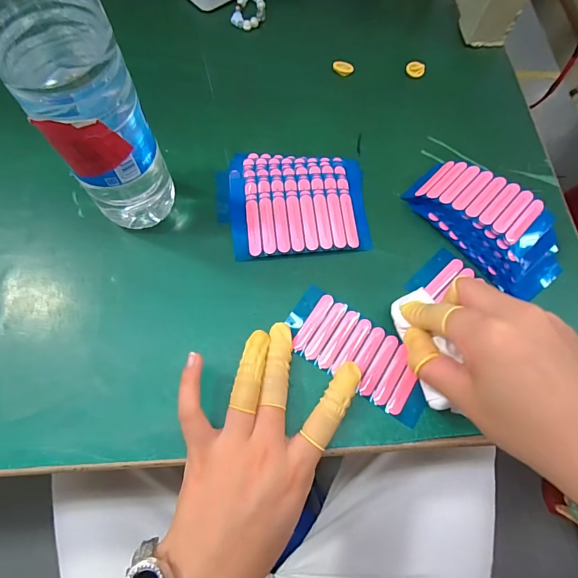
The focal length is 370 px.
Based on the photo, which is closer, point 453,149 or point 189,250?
point 189,250

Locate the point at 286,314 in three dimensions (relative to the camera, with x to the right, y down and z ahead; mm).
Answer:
(-2, 20, 290)

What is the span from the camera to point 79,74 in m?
0.191

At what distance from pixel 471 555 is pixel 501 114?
1.410 ft

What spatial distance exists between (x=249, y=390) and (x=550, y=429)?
16.7 centimetres

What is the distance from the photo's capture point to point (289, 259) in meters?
0.305

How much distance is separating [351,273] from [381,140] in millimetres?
149

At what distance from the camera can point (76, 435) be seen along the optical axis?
25.2 cm

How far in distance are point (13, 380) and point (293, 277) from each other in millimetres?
220

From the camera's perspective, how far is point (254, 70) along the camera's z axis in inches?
15.34

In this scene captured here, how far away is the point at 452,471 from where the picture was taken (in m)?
0.331

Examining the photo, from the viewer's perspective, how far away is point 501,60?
1.307 feet

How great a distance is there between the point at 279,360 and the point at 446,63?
37.2cm

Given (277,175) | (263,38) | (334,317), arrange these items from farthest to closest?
(263,38)
(277,175)
(334,317)

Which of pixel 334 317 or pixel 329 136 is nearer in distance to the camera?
pixel 334 317

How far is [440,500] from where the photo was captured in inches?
13.03

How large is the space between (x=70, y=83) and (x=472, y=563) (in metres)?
0.484

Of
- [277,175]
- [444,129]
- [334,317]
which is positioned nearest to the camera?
[334,317]

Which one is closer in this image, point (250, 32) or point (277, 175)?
point (277, 175)

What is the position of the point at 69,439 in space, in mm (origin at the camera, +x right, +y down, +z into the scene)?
(-151, 104, 251)

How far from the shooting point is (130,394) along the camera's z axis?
0.859 feet

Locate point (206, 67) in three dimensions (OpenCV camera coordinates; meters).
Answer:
(-0.086, -0.232, 0.382)

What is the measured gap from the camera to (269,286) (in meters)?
0.299
